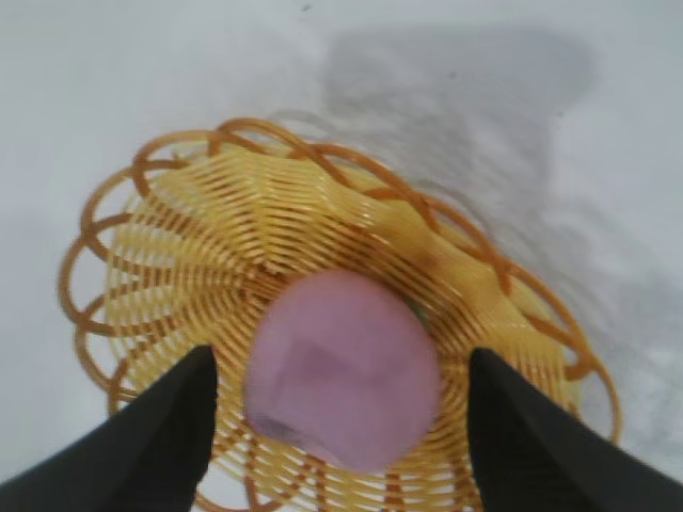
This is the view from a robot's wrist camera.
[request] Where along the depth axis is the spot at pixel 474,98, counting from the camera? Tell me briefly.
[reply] 17.1 cm, roughly.
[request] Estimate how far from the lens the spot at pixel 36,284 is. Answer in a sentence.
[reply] It's roughly 22.8 cm from the lens.
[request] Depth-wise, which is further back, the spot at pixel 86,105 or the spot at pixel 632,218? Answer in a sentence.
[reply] The spot at pixel 86,105 lies farther out.
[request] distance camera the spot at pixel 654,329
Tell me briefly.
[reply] Close to 17.5 cm.
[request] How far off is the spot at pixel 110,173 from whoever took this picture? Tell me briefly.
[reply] Depth: 20.7 cm.
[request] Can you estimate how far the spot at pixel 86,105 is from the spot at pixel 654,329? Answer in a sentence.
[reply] They're about 20.9 cm apart.
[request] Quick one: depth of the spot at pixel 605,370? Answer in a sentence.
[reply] Its depth is about 18.0 cm.
